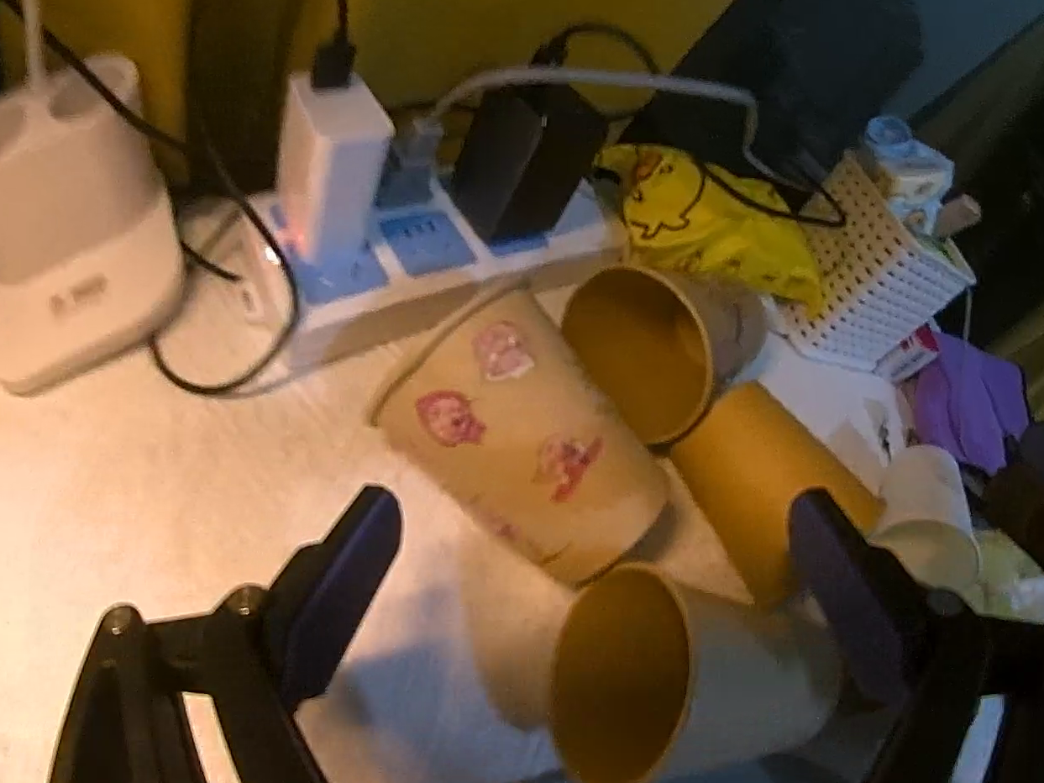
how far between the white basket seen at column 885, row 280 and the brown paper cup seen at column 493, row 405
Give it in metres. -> about 0.258 metres
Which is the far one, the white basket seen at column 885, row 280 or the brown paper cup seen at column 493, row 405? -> the white basket
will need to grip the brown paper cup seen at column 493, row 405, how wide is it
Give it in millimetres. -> about 56 millimetres
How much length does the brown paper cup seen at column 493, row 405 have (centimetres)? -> about 8.5 centimetres
